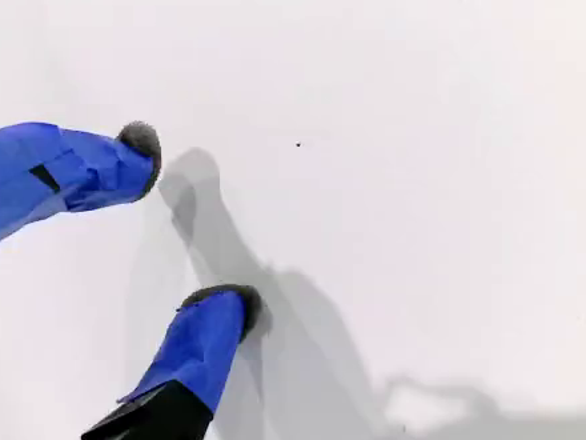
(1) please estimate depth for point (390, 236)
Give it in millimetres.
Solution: about 126 millimeters
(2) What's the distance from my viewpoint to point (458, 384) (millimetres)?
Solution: about 121 millimeters
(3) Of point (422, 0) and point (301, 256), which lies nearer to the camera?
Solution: point (422, 0)
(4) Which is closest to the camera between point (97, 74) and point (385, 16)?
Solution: point (385, 16)
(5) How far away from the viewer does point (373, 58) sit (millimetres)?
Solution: about 126 millimeters
